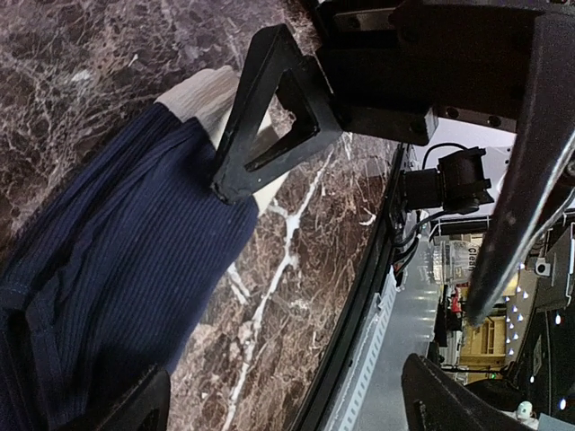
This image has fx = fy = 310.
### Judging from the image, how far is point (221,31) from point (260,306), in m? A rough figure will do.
Straight line: 0.18 metres.

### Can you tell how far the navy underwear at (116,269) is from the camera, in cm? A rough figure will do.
10 centimetres or so.

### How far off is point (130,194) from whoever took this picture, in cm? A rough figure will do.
It's 10 centimetres away.

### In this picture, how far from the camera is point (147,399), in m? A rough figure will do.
Somewhere near 0.07 metres.

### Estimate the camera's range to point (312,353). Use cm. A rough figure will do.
Looks like 23 centimetres.

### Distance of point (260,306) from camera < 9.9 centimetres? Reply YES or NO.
NO.

